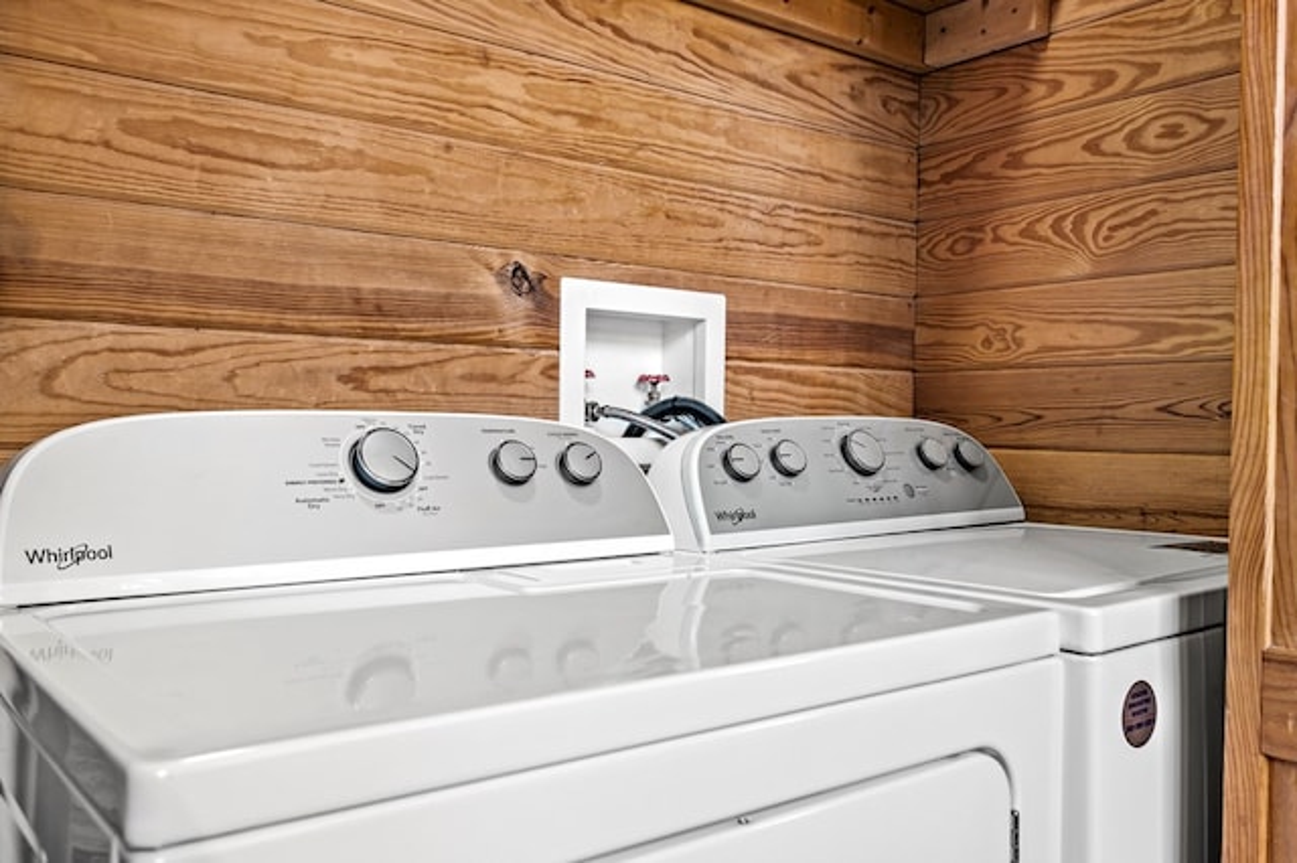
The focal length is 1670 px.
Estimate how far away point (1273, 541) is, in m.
1.81
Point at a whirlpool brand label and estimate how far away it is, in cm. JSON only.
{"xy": [69, 556], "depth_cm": 182.0}
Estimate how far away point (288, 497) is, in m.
1.95
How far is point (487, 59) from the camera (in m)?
2.39
